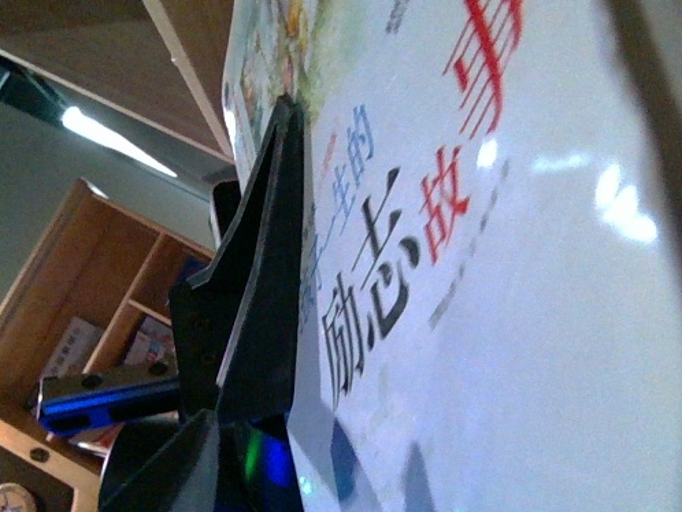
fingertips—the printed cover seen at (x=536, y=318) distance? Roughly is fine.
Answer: approx. 4 centimeters
